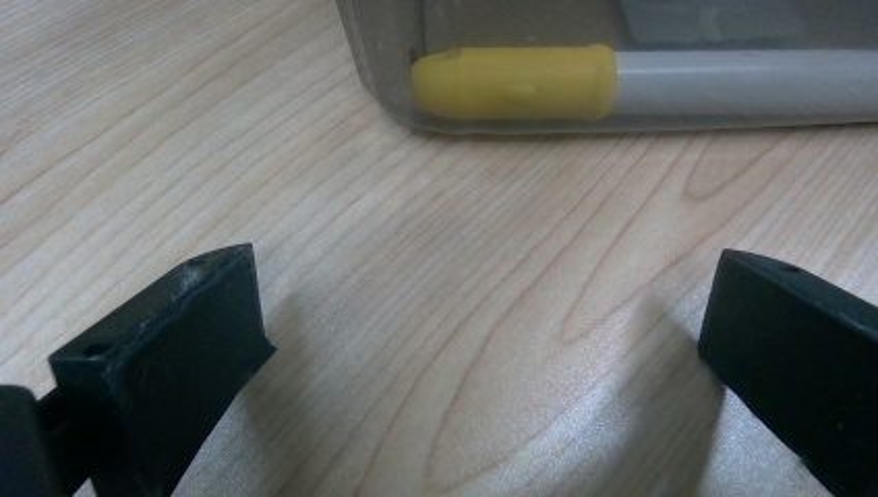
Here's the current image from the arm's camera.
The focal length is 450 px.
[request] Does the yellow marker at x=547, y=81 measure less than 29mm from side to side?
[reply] Yep
